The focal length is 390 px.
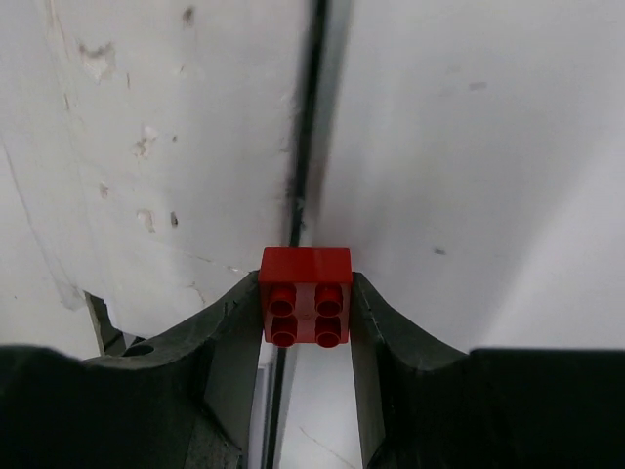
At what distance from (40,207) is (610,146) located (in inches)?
9.52

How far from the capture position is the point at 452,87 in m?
0.118

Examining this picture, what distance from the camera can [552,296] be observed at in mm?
151

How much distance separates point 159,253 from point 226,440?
0.360 ft

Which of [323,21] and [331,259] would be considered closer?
[323,21]

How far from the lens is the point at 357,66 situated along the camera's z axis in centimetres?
12.0

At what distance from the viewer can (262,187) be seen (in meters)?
0.146

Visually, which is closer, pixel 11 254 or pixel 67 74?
pixel 67 74

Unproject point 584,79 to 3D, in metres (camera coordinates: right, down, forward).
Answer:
(0.076, -0.044, 0.110)

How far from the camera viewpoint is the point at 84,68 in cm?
13.3

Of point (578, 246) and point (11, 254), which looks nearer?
point (578, 246)

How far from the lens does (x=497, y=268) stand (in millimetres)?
149

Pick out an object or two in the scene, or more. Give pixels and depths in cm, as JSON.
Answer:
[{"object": "bench", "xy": [469, 147], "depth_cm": 12.6}]

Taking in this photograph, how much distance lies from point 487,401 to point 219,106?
124 mm

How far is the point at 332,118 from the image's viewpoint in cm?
13.1

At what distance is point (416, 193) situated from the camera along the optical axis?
0.139 m

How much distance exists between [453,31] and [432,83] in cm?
1.5

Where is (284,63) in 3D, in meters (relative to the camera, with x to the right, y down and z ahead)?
(-0.011, -0.053, 0.120)
